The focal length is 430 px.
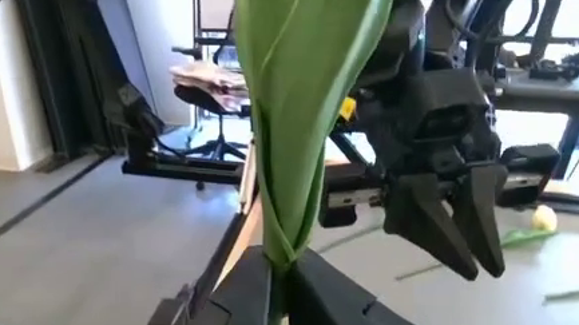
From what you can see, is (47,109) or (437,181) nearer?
(437,181)

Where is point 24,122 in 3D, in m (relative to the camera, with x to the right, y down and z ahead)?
(-1.898, -0.291, 2.959)

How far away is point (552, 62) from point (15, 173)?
3.20 meters

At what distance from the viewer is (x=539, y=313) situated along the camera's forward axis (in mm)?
537

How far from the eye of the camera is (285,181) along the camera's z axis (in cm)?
9.6

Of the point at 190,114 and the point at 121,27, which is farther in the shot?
the point at 190,114

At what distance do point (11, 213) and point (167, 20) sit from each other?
190.6cm

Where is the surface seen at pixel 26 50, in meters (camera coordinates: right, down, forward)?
(-1.851, -0.792, 2.927)

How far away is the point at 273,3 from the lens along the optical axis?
95mm

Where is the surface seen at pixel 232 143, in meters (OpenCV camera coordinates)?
(-0.421, -0.132, 3.141)

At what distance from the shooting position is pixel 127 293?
1.81m

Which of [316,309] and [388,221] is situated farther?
[388,221]

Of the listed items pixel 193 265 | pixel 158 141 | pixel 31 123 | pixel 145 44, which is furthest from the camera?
pixel 145 44

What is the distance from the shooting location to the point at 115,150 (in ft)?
11.07

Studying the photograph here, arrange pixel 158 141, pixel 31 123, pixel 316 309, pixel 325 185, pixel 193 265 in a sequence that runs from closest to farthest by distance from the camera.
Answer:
pixel 316 309
pixel 325 185
pixel 158 141
pixel 193 265
pixel 31 123

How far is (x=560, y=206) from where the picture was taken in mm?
812

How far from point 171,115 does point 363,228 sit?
3296mm

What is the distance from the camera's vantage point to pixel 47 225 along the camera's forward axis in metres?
2.30

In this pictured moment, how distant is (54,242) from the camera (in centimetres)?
214.8

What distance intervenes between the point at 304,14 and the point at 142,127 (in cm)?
78.8

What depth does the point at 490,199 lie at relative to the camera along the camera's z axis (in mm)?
318

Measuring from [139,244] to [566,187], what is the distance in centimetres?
188.5

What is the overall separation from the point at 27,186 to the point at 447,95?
10.145 feet
